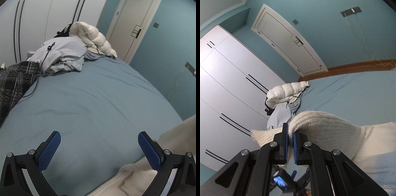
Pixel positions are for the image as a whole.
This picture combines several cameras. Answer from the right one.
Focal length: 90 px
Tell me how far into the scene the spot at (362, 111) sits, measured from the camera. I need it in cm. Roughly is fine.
41cm.
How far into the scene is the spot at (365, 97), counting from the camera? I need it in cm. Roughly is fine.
45cm.
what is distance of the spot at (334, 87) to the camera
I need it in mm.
713mm.
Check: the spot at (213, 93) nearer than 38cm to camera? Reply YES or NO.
NO.
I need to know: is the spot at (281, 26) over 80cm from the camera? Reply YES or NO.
YES.
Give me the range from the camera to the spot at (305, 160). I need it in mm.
60mm.
